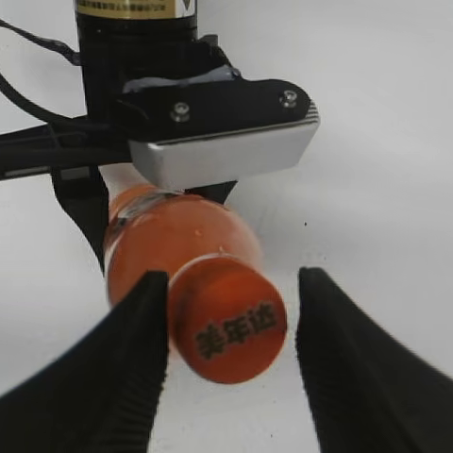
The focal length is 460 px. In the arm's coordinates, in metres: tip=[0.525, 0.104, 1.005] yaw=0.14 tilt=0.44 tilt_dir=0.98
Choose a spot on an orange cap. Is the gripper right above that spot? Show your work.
Orange cap: pixel (230, 329)
Going straight down, the gripper lands at: (236, 306)
Error right in the image ≈ -0.004 m
Error up in the image ≈ -0.004 m
Image right, in the arm's axes = (cos(yaw), sin(yaw)) = (cos(0.14), sin(0.14)) = (0.990, 0.140)
Image up, in the arm's axes = (-sin(yaw), cos(yaw)) = (-0.140, 0.990)
Move = error right × image right + error up × image up = -0.004 × (0.990, 0.140) + (-0.004) × (-0.140, 0.990) = (-0.003, -0.005) m
Goal = tip + move = (0.525, 0.104) + (-0.003, -0.005) = (0.522, 0.099) m
Distance to move = √((-0.003)² + (-0.005)²) = 0.006 m
Lined up (within 0.02 m)? 0.006 < 0.02, so yes
